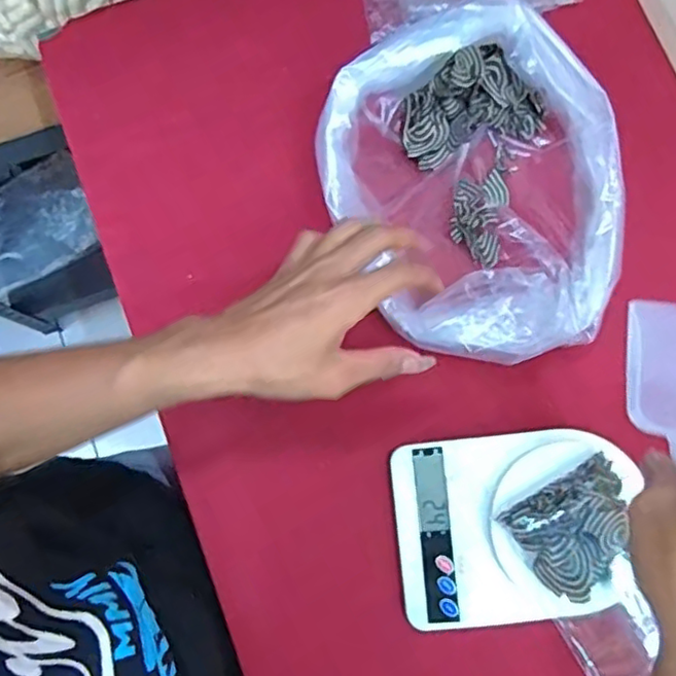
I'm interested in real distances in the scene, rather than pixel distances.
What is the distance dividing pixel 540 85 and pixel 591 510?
32.8 centimetres

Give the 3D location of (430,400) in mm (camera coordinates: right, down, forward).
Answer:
(71, 48, 491)

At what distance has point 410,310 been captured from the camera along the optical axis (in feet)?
1.555

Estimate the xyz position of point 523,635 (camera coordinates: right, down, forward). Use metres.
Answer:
(0.129, 0.206, 0.442)

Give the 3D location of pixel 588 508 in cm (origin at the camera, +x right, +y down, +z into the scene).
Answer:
(16.9, 11.5, 42.5)

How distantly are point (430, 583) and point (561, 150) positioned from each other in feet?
1.146

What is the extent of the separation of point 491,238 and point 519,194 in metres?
0.049

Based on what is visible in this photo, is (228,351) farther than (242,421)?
No

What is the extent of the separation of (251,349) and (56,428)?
0.390 feet

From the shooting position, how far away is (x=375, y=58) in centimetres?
46.2

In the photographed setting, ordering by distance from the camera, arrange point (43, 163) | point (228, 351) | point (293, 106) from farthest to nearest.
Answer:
point (43, 163) > point (293, 106) > point (228, 351)

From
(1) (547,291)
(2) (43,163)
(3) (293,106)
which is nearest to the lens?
(1) (547,291)

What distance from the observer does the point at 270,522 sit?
19.27 inches

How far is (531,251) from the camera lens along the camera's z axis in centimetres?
48.7

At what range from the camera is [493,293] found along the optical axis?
0.468 meters

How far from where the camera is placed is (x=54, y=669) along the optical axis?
25.6cm

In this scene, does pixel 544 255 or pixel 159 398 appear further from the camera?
pixel 544 255

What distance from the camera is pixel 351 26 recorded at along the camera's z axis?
0.543m

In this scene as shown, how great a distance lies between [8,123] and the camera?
0.777 metres

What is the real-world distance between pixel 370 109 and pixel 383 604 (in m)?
0.368

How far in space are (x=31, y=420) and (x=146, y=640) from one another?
13.4 centimetres

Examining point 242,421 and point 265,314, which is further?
point 242,421

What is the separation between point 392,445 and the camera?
1.604ft
